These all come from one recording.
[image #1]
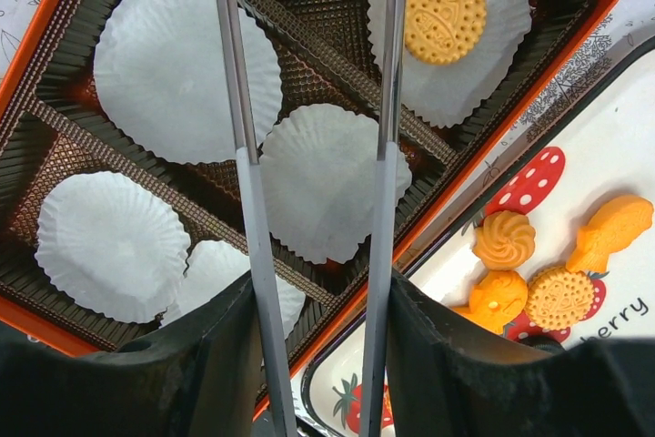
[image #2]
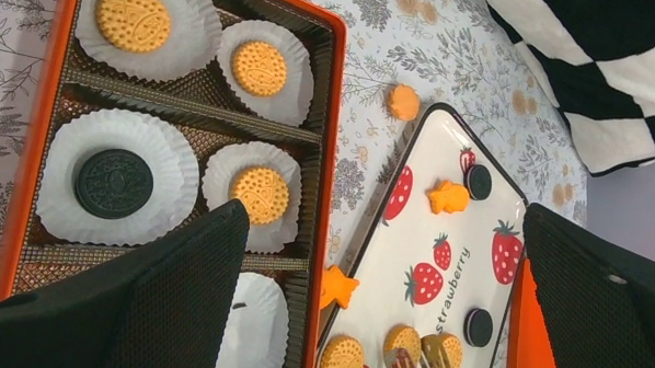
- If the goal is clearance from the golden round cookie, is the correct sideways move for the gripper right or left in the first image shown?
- Left
